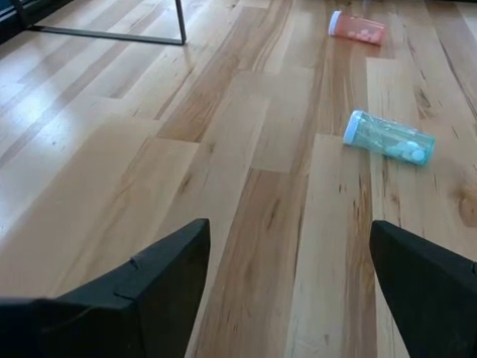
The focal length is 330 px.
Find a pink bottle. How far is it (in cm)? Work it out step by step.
Pixel: (360, 29)
Edge pixels: (330, 21), (382, 37)
Apparent span = √((382 − 330)² + (37 − 21)²) = 54 px
Real span ≈ 6.3 cm
Distance = focal length × real span / apparent span = 330 × 6.3 / 54 = 38.5 cm
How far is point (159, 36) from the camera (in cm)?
38.2
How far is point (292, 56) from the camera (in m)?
0.35
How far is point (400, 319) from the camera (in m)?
0.09
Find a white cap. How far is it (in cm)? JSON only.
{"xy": [336, 14], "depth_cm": 37.9}
